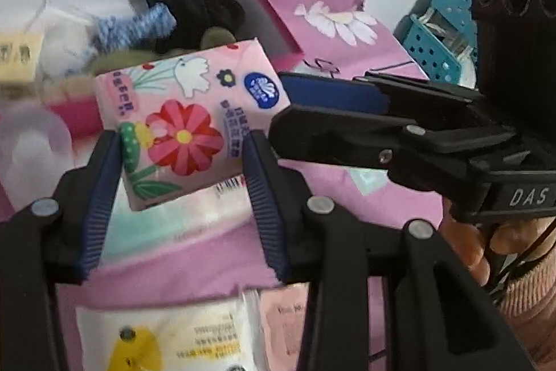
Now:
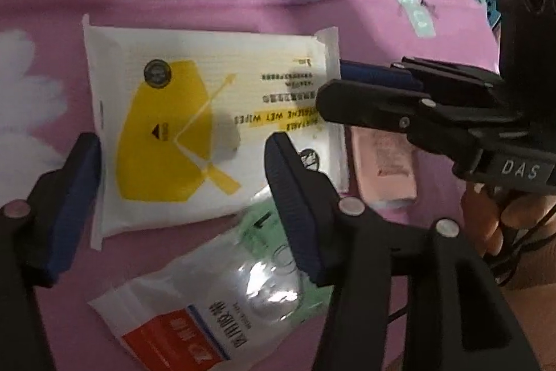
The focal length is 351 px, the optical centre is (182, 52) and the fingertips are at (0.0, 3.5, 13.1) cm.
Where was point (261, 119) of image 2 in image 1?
[195, 353]
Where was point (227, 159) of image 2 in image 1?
out of view
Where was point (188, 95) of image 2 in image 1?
[146, 342]
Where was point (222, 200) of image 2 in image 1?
out of view
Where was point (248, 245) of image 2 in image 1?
out of view
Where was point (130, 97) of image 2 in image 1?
[112, 347]
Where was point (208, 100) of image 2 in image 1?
[159, 344]
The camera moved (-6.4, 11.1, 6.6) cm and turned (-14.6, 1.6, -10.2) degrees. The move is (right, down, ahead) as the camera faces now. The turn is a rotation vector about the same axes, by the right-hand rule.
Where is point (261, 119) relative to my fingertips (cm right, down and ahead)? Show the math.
Same point in image 1: (195, 353)
Lens distortion: too large to triangulate
Estimated depth ~ 14.2 cm
Right of the camera = (x - centre x) * depth / focal length = (261 - 182) * 14.2 / 351 = 3.2 cm
Down from the camera = (y - centre y) * depth / focal length = (119 - 52) * 14.2 / 351 = 2.7 cm
From the fingertips = (right, down, depth) - fingertips = (3.2, 2.7, 14.2) - (0.0, 3.5, 13.1) = (3.2, -0.8, 1.1) cm
Is that point where the fingertips would close? maybe
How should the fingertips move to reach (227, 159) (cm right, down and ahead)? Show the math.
Same point in image 1: out of view, so can't triangulate
Estimated depth ~ 13.4 cm
Right of the camera ~ 1.8 cm
Down from the camera ~ 4.3 cm
From the fingertips = (right, down, depth) - fingertips = (1.8, 4.3, 13.4) - (0.0, 3.5, 13.1) = (1.8, 0.8, 0.3) cm
Is that point where the fingertips would close? yes
